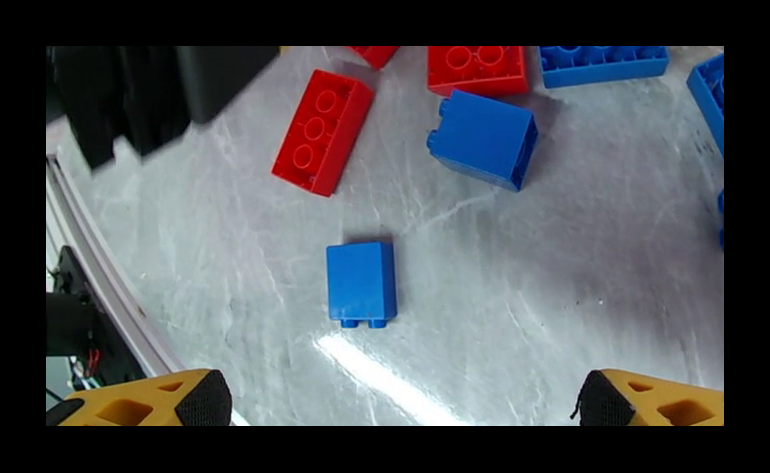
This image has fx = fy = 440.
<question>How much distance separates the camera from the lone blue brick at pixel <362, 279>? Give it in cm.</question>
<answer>21cm</answer>
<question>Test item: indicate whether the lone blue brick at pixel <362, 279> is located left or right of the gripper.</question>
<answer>Left</answer>
